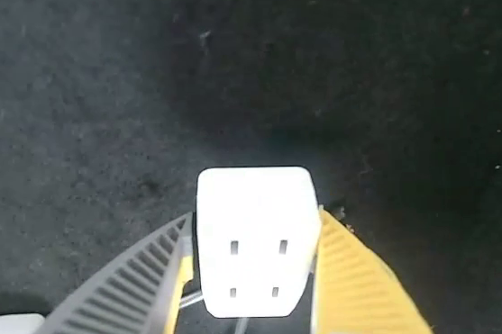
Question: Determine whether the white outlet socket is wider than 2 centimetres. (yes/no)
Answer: yes

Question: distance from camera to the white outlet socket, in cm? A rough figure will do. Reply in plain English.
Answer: 11 centimetres.

